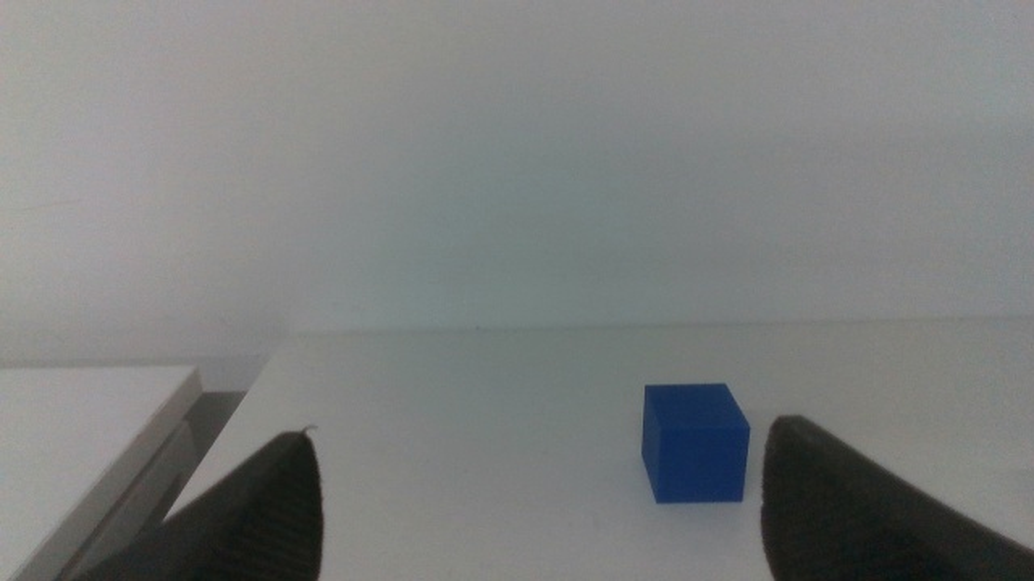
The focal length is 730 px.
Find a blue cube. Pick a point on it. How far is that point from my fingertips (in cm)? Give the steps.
Where the fingertips would meet: pixel (540, 481), depth: about 11.9 cm
Blue cube: pixel (695, 422), depth: about 41.5 cm
Forward = object depth - fingertip depth = 41.5 - 11.9 = 29.6 cm
Right of the fingertips: about 9.8 cm
Down from the fingertips: about 4.3 cm
Total distance = sqrt(forward^2 + right^2 + down^2) = sqrt(29.6^2 + 9.8^2 + 4.3^2) = 31.5 cm
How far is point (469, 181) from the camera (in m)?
0.61
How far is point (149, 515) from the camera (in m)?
0.51
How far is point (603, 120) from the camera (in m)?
0.59
